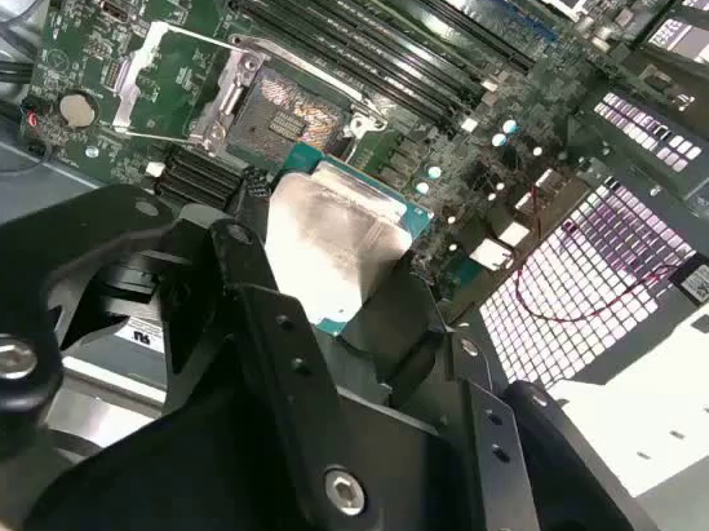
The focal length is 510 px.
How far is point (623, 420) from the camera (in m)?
0.432
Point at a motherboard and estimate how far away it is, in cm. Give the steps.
Position in the image: (438, 75)
Edges: (23, 124), (567, 124)
Size in the image = 567 - 23 = 544 px
Real size: about 31.5 cm
Depth = focal length * real size / size in the image = 510 * 31.5 / 544 = 29.5 cm
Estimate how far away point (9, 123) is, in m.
0.323
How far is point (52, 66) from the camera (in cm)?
29.0
